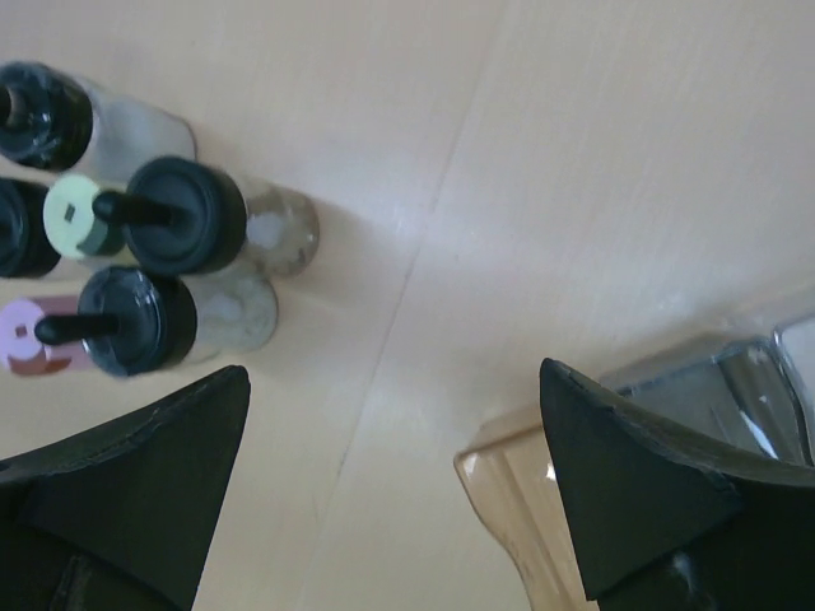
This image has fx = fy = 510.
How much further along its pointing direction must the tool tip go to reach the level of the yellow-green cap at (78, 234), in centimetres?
12.7 centimetres

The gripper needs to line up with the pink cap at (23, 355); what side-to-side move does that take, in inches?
left: 8.7 inches

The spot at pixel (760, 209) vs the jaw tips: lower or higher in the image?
higher

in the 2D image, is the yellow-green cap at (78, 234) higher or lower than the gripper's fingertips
higher

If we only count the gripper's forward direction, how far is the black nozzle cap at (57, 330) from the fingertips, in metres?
0.061 metres

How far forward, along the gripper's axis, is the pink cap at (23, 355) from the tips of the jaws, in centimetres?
8.7 centimetres

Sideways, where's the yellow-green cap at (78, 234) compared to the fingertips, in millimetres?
left: 177 millimetres

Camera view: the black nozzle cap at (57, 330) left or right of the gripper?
left

